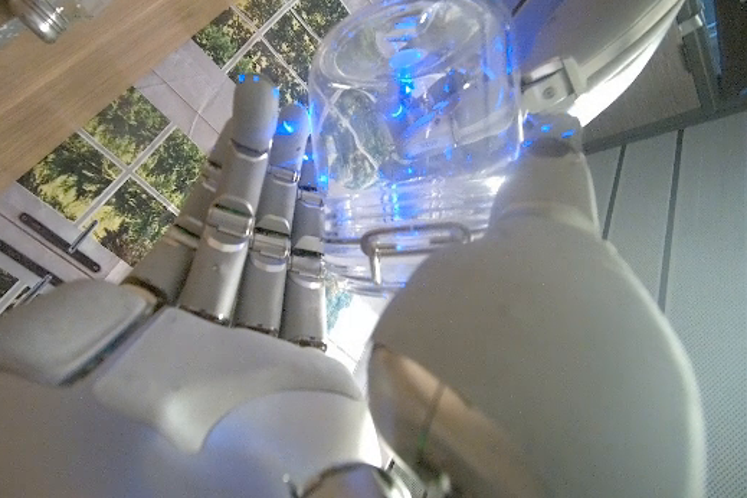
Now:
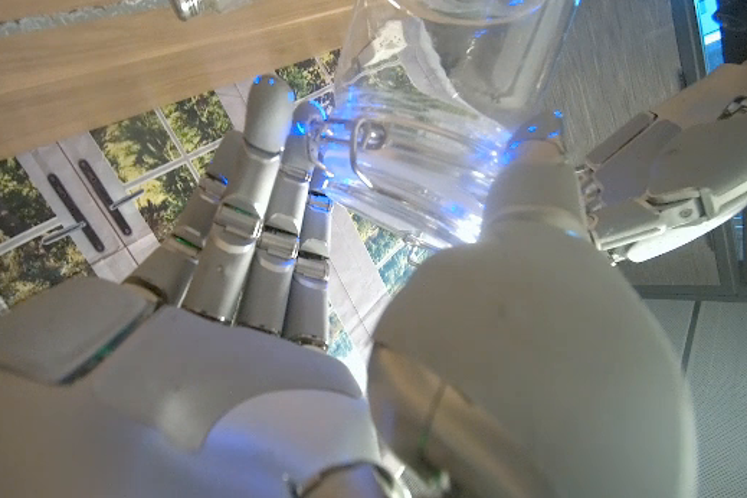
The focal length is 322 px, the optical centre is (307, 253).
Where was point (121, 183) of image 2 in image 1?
[71, 222]
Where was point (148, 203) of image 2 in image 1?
[107, 232]
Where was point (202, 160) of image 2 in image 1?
[146, 167]
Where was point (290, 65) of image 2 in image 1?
[206, 26]
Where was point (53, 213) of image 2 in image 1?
[15, 278]
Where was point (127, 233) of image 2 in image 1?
[96, 270]
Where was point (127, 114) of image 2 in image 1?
[49, 148]
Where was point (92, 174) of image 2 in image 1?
[38, 224]
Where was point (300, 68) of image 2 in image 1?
[218, 25]
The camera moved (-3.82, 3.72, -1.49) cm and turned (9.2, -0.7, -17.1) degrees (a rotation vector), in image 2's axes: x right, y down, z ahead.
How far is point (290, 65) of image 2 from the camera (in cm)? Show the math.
Match in image 1: (206, 26)
Lens distortion: small, but non-square pixels can throw off triangulation
Depth by eye ≈ 72.5 cm
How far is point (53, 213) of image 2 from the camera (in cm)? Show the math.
Match in image 1: (15, 278)
Lens distortion: small
With the camera's turn undone = (15, 278) rotated by (-9.2, 0.7, 17.1) degrees = (19, 243)
Parallax in x = 19 - 53 = -34 px
Pixels from centre = 19 - 307 = -288 px
Depth = (focal length · move right - pixels from centre · move ahead) / parallax = (322 · (-3.82) - (-288) · (-1.49)) / (-34) = (-1230.04 - 429.12) / (-34) = -1659.16 / (-34) = 48.8 cm
